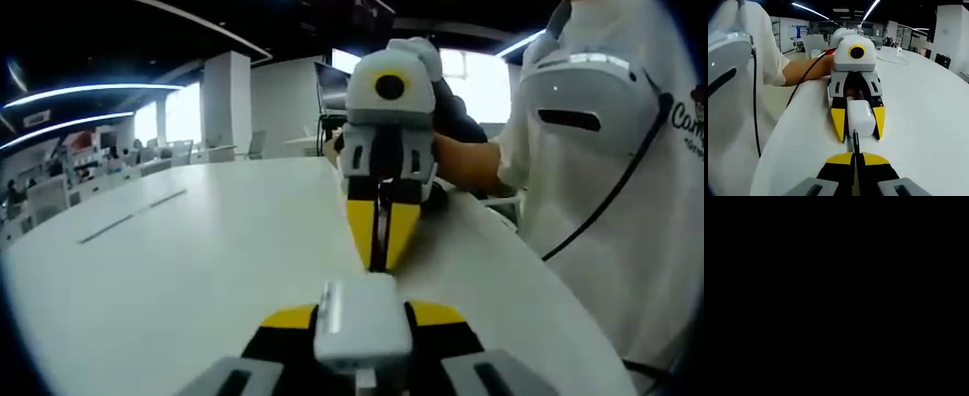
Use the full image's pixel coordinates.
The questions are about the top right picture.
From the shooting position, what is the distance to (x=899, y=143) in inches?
5.28

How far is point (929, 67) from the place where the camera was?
22.65 inches

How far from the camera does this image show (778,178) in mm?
95

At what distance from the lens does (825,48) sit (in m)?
1.496

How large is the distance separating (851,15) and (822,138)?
22.692 feet

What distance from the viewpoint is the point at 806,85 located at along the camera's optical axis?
0.297 m

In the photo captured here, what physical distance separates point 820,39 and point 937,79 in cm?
147.6

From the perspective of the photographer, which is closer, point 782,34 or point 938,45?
point 938,45

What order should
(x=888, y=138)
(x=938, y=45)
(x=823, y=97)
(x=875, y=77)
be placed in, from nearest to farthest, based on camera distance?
(x=888, y=138)
(x=875, y=77)
(x=823, y=97)
(x=938, y=45)

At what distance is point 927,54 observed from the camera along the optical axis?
2.485 meters

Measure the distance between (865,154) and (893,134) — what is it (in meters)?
0.076

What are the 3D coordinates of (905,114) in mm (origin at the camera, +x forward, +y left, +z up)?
(186, -131, -32)

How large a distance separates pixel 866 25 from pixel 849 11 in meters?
1.301

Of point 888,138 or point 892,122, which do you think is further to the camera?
point 892,122

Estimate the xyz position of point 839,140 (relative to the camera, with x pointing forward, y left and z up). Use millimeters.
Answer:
(148, -1, -60)

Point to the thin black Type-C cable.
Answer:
[855,141]

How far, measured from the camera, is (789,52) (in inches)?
200.34

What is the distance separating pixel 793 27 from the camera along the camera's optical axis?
15.596 ft
